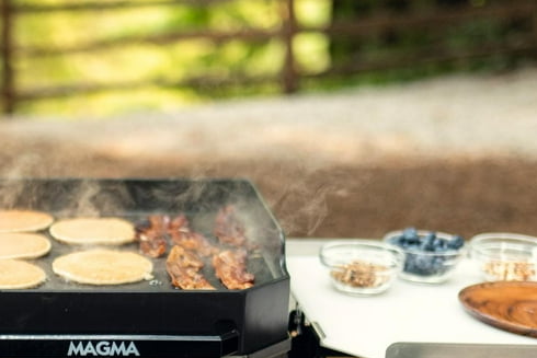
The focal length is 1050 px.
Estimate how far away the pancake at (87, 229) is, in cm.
214.6
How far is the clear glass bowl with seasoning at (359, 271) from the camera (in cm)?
208.0
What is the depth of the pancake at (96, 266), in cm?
189.3
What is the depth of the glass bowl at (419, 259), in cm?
213.3
